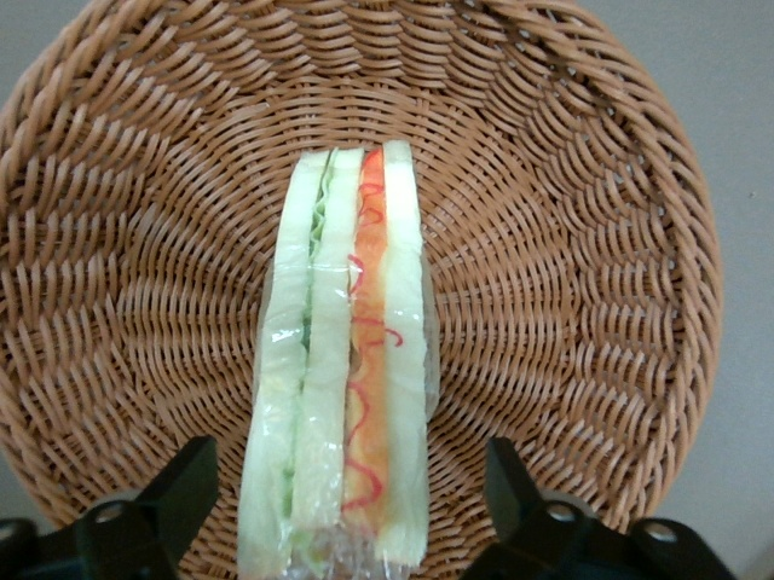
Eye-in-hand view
Question: Which is it for the basket weave seen at (581, 242) to reach the sandwich seen at (345, 387): farther from the camera, or closer to it?
Answer: closer

Question: If the robot moves its gripper to the left, does the gripper head toward the basket weave seen at (581, 242)? Return a boolean.
Answer: False

Question: I need the basket weave seen at (581, 242) at the sandwich seen at (345, 387). Do I move it left or right in the picture?
Answer: left

Question: To get to the sandwich seen at (345, 387), does the basket weave seen at (581, 242) need to travel up or down in the frame?
Answer: down

